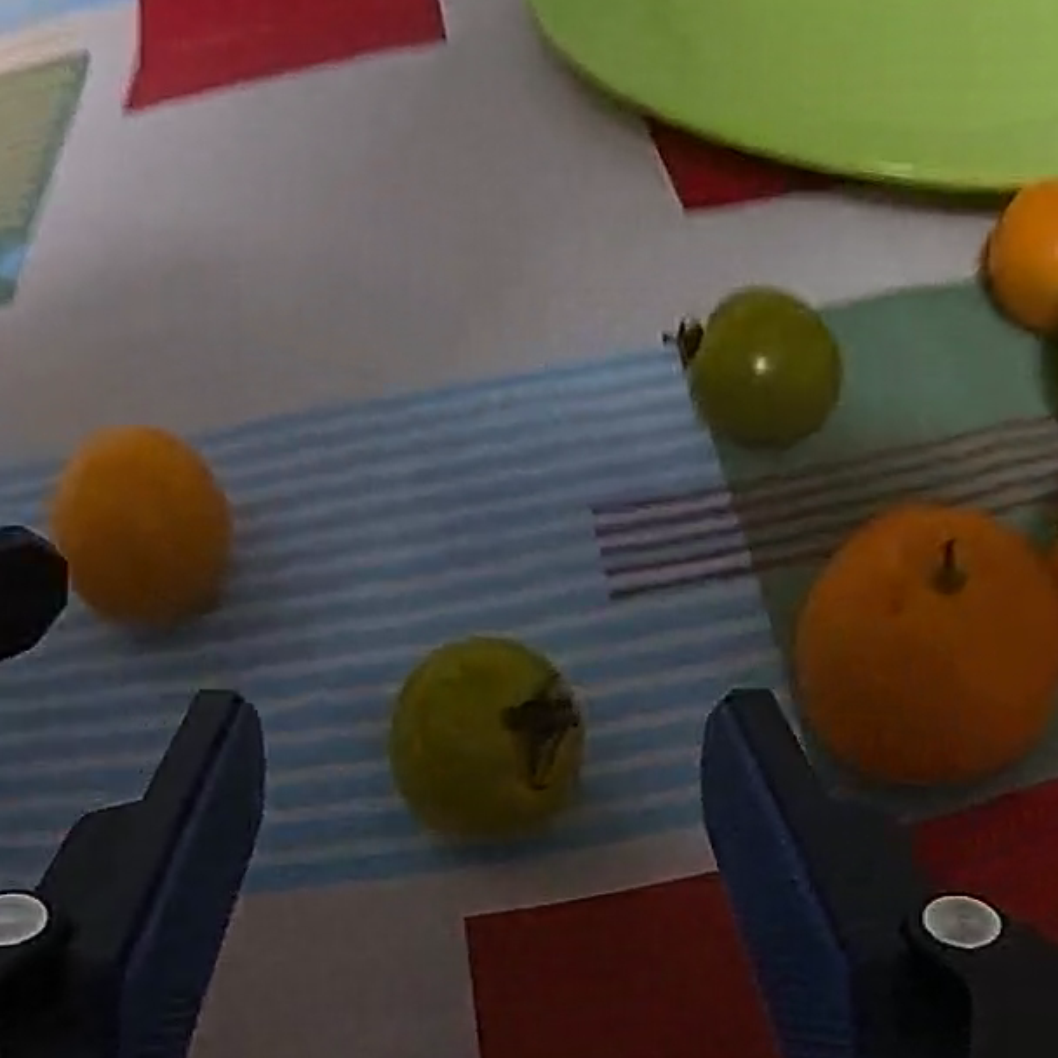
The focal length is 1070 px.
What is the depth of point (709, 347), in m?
0.189
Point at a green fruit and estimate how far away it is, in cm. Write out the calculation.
Location: (481, 723)
Edges: (486, 637), (486, 836)
Size in the image = 836 - 637 = 199 px
Actual size ≈ 2.9 cm
Distance from the camera = focal length · actual size / size in the image = 1070 · 2.9 / 199 = 15.6 cm
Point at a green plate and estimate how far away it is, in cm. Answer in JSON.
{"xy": [858, 9], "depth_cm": 29.3}
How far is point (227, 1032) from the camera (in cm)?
13.9
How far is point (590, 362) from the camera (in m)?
0.218
